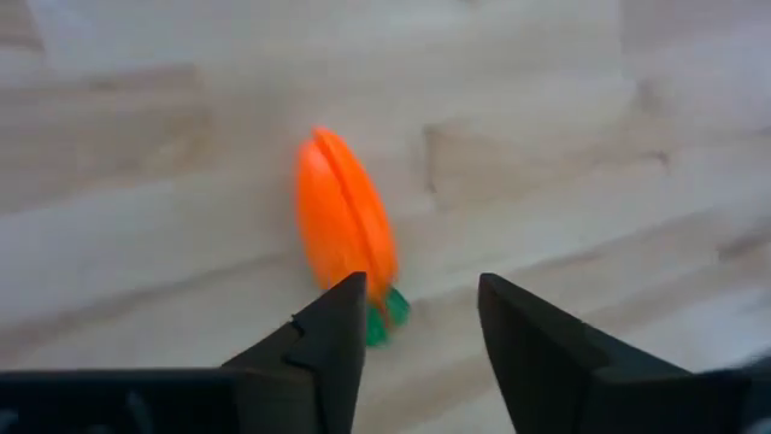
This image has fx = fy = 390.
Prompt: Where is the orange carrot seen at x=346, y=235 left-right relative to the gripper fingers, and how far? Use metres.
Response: left by 0.027 m

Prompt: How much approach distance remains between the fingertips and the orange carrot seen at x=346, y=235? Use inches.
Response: approximately 1.7 in

